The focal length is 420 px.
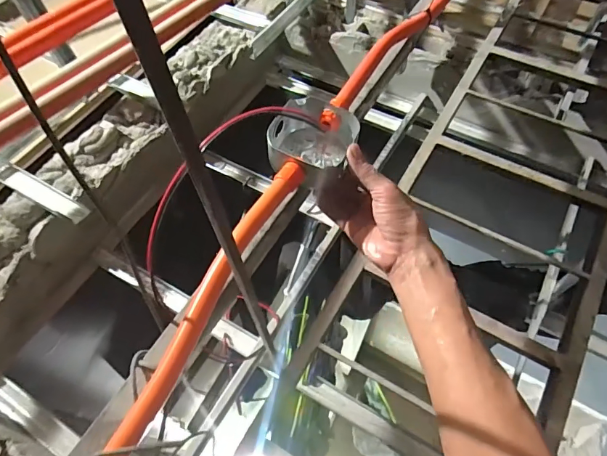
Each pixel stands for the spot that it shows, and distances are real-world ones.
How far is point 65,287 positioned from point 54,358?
1.008 feet

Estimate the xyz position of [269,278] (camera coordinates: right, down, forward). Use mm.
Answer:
(-152, 228, 1892)

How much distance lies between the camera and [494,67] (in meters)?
1.275

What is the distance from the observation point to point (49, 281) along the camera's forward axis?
108.9cm

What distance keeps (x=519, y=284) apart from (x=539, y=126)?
500 millimetres

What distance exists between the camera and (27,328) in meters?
1.098

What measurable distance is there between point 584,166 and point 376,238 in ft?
3.781

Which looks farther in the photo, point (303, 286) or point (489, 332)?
point (303, 286)

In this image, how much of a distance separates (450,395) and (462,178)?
142.6 centimetres

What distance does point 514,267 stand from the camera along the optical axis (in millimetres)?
1303

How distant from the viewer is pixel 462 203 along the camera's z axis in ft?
5.499

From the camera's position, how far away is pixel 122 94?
4.207 feet

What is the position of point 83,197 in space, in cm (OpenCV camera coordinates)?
(-59.2, -8.1, 112.6)

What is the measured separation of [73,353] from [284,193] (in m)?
1.237

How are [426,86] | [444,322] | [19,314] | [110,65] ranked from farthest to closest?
[426,86] > [19,314] > [110,65] > [444,322]

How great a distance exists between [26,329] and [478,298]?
117.8cm

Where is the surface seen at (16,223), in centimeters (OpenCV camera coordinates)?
(-71.9, -1.2, 104.9)

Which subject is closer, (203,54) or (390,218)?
(390,218)

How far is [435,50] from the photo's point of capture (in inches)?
56.17

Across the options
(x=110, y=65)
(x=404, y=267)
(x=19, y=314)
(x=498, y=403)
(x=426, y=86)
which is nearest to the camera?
(x=498, y=403)

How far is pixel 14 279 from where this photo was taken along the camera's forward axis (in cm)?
102.1

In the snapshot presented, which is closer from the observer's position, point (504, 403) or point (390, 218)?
point (504, 403)

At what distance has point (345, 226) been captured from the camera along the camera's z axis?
48.4 cm
